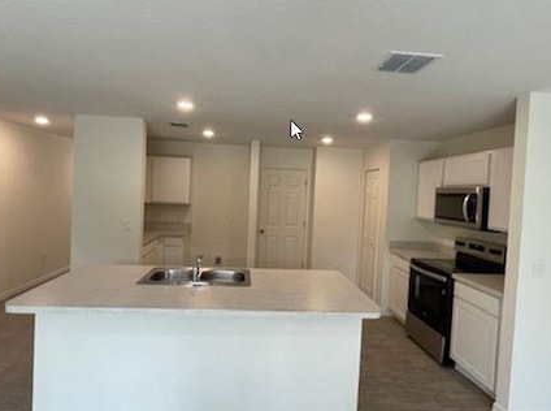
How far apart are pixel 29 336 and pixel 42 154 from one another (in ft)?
9.37

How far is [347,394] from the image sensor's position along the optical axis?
274cm

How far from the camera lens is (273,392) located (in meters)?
2.71

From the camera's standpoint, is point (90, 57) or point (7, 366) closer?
point (90, 57)

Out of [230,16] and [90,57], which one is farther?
[90,57]

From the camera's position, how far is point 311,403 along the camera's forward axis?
272 cm

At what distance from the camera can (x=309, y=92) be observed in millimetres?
3006

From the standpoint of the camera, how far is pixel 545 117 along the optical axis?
2.71 metres

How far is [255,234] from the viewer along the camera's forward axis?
235 inches

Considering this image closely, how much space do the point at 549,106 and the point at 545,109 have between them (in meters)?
0.03

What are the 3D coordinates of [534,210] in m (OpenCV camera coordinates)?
(1.69, 0.03, 2.76)

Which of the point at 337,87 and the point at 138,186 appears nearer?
the point at 337,87

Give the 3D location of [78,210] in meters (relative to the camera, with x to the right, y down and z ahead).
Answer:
(-2.03, 0.05, 4.36)

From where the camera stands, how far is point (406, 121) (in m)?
3.98

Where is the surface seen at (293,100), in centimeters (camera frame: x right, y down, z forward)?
(14, -81, 328)

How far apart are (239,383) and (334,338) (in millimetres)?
666

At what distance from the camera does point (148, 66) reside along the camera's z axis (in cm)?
255

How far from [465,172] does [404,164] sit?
45.9 inches

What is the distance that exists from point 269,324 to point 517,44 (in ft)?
6.70

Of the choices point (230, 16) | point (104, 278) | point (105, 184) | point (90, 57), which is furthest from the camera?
point (105, 184)

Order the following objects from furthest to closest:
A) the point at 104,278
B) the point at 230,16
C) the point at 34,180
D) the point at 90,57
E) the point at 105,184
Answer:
the point at 34,180, the point at 105,184, the point at 104,278, the point at 90,57, the point at 230,16

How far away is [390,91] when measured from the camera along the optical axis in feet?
9.51

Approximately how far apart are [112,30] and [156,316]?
1650 millimetres
